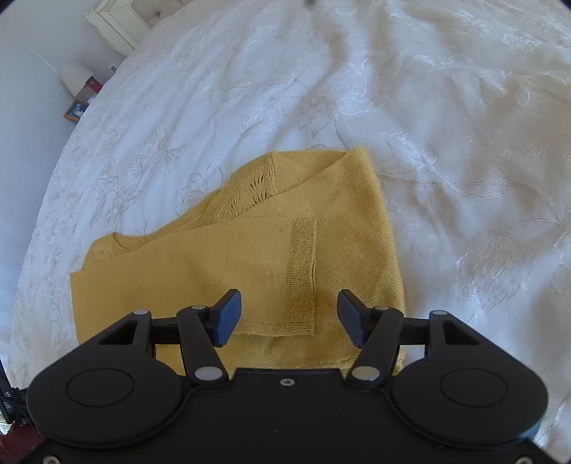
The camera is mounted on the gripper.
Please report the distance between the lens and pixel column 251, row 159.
Somewhere near 23.9 cm.

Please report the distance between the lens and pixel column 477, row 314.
Somewhere near 12.0 cm.

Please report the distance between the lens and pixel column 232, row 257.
Somewhere near 20.1 cm.

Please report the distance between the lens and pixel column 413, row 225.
Somewhere near 15.8 cm.

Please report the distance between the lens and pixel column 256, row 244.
Somewhere near 19.6 cm.

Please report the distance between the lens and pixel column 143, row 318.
Somewhere near 8.3 cm.

